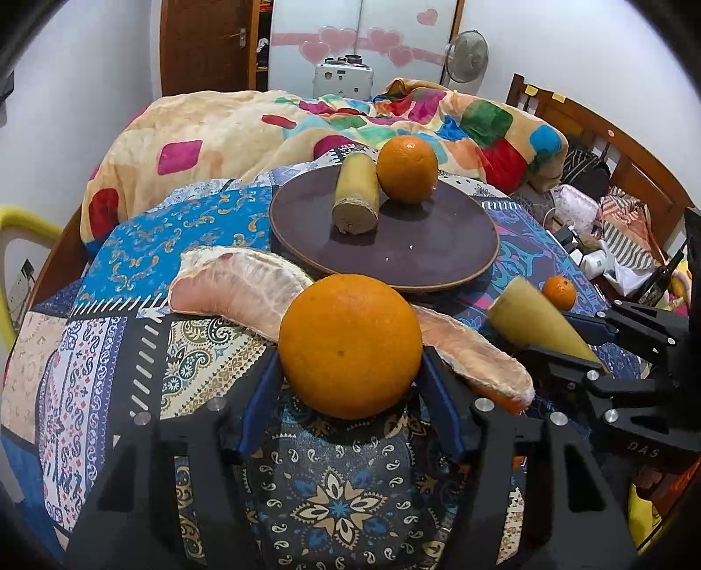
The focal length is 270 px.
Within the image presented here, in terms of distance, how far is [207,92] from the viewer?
0.635 metres

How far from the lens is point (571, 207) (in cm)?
67.7

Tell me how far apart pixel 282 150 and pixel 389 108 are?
72.9 cm

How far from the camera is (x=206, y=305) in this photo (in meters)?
0.149

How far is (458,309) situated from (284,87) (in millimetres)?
1992

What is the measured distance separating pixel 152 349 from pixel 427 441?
0.164 meters

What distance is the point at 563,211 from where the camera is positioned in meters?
0.707

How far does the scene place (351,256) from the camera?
0.628 feet

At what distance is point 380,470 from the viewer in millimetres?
100

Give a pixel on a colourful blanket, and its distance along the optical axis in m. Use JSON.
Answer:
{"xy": [263, 127], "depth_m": 0.452}

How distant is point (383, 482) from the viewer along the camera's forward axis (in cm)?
9.5

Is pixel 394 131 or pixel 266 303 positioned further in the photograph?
pixel 394 131

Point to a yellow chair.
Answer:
(26,219)

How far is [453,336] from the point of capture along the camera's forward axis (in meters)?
0.124

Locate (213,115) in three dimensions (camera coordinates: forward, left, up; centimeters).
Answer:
(50.5, 34.1, 41.4)

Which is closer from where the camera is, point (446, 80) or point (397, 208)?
point (397, 208)

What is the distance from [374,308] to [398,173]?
0.159 m

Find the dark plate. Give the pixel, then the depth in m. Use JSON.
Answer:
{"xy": [438, 263], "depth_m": 0.191}

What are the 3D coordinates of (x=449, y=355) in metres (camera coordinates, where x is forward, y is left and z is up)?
(0.111, -0.043, -0.032)

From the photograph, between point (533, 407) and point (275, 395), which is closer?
point (275, 395)
